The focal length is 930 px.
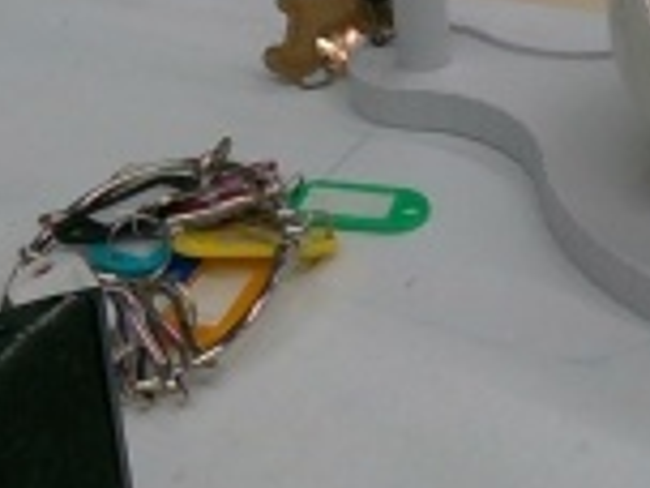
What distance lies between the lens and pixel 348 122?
345 mm

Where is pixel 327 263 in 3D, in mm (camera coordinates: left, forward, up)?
(-2, 278, -6)

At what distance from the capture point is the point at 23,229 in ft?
1.037

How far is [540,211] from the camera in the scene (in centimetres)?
28.3

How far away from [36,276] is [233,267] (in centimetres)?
5.3

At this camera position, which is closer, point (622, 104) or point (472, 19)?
point (622, 104)

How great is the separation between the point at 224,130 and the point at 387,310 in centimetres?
12.3

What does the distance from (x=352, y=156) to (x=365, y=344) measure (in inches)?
3.77

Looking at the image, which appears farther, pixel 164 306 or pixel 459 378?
pixel 164 306

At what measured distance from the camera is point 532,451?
21.0 centimetres

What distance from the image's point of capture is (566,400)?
220mm

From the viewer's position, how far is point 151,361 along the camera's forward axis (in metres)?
0.243

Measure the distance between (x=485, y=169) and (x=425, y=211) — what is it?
3.1 centimetres

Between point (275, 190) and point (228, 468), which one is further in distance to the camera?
point (275, 190)

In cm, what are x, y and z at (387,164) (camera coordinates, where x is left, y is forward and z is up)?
(-2.2, 31.6, 2.7)

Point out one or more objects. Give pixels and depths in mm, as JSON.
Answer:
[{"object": "small brown charm", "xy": [310, 19], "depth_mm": 369}]

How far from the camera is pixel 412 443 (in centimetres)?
21.8

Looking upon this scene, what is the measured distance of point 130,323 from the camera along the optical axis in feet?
0.818
